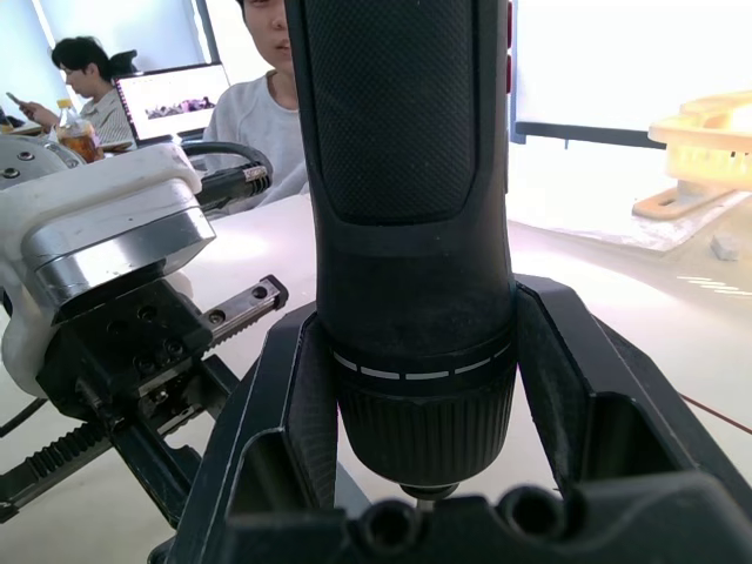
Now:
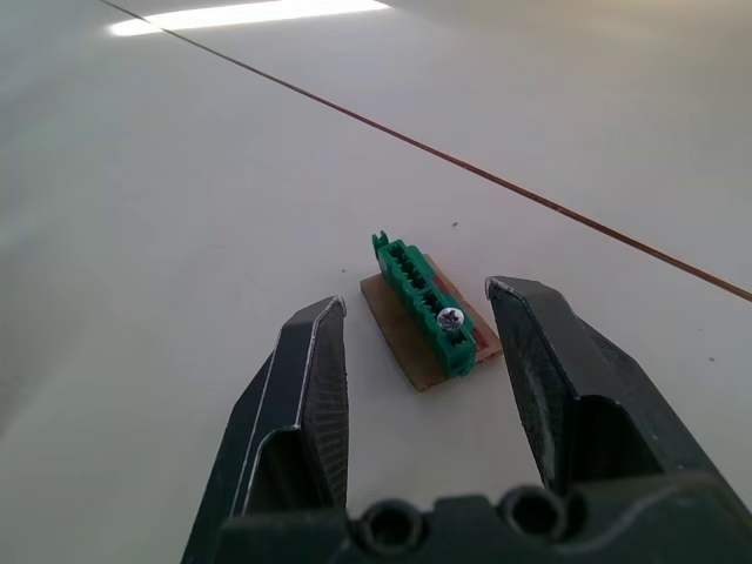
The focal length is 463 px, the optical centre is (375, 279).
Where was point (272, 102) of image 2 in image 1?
hidden
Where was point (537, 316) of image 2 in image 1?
on the gripper
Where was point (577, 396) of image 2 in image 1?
on the gripper
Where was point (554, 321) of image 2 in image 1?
on the gripper
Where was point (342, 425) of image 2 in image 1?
on the gripper
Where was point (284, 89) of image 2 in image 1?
hidden
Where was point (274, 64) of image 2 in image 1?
hidden
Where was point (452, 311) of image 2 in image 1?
moved
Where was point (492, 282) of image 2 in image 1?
on the gripper
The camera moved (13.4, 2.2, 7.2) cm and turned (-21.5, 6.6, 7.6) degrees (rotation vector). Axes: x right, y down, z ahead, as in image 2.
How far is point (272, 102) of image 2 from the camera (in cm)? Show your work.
In image 1: hidden, so can't triangulate
Depth by eye ≈ 21.5 cm
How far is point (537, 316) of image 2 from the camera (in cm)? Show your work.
In image 1: it moves with the camera, so can't triangulate
Depth by eye ≈ 7.4 cm
